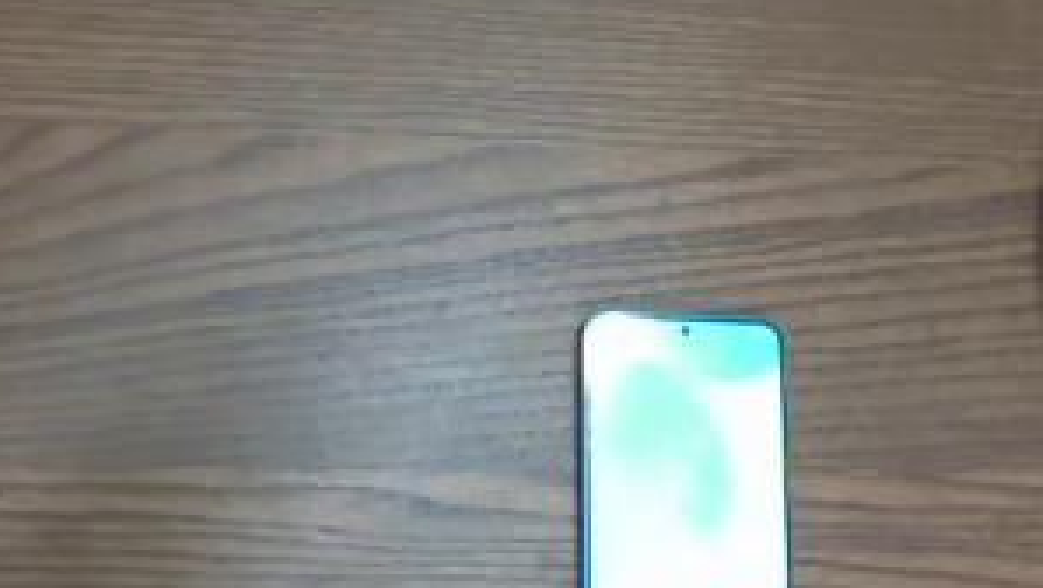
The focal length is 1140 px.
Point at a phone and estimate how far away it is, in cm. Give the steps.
Pixel: (684, 400)
Opposite edges: (582, 540), (789, 540)
Size in the image = 789 - 582 = 207 px
Real size ≈ 7.5 cm
Distance from the camera = focal length * real size / size in the image = 1140 * 7.5 / 207 = 41.3 cm
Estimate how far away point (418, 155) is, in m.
0.415
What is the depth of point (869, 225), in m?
0.438
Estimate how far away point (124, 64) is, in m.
0.404
